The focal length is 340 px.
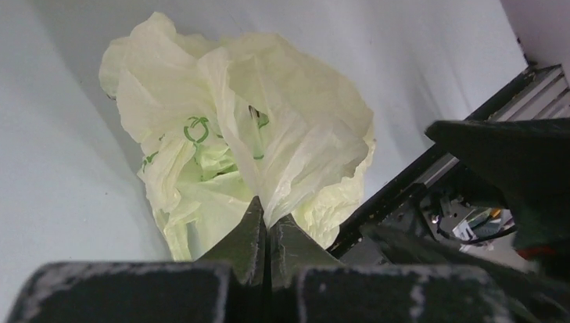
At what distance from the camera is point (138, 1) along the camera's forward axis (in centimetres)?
34.5

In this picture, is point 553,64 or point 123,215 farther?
point 553,64

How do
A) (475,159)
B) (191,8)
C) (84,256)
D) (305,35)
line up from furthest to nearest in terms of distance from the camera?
(305,35), (191,8), (84,256), (475,159)

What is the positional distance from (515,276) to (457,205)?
0.40 metres

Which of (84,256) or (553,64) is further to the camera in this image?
(553,64)

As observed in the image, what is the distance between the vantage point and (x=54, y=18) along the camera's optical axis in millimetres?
314

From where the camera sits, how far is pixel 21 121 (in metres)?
0.30

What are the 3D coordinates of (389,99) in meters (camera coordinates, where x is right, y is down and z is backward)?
(0.144, -0.085, -0.468)

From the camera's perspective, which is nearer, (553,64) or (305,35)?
(305,35)

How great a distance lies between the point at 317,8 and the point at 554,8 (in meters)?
0.44

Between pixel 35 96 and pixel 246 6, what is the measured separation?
0.24 m

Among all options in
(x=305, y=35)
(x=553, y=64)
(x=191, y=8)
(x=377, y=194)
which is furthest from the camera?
(x=553, y=64)

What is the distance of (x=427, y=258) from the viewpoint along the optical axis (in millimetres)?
154

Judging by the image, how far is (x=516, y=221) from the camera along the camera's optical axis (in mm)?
218

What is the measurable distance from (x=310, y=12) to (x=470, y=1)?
0.946 feet

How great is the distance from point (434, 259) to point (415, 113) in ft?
1.22

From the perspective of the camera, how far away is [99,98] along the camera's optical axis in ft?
1.08

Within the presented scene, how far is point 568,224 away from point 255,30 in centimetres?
33.7

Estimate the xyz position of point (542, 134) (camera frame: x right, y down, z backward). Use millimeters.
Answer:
(139, -14, -185)

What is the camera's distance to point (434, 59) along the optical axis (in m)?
0.50

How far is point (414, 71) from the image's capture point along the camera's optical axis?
1.595ft

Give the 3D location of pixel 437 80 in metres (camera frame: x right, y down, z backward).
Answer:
(0.225, -0.119, -0.503)

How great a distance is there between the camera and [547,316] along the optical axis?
4.80 inches
